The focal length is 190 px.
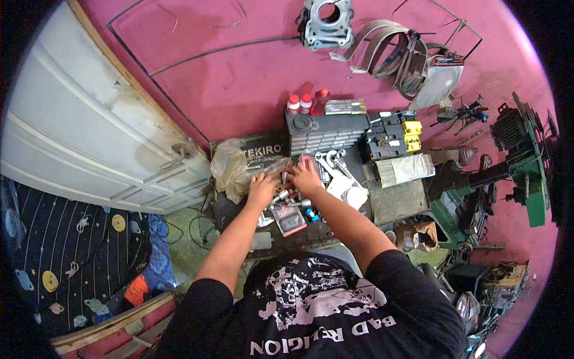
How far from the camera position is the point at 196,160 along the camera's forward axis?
763 millimetres

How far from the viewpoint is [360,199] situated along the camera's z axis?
70.7 cm

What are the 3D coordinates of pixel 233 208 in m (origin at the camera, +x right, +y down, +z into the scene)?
(-0.198, 0.115, 0.737)

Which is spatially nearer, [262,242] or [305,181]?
[305,181]

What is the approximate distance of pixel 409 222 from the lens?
1.357 metres

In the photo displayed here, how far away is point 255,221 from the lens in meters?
0.534

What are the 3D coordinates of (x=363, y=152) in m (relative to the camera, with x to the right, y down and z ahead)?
(0.368, -0.127, 0.768)

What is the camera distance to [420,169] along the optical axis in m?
0.685

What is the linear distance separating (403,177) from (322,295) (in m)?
0.660

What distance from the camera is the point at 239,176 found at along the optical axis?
706 millimetres

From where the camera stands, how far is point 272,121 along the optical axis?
2.470 feet

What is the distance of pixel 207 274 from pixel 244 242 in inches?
5.71

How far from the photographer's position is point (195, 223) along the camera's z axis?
1.442 m

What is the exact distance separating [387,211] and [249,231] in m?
0.608

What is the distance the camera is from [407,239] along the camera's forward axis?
3.731ft

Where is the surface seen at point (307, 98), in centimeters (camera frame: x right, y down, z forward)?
(7.8, -25.2, 52.2)

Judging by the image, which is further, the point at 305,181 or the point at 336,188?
the point at 336,188

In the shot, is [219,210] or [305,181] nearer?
[305,181]

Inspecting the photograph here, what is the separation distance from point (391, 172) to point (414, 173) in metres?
0.135

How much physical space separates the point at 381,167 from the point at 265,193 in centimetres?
49.5

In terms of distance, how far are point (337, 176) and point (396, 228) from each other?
3.866 ft
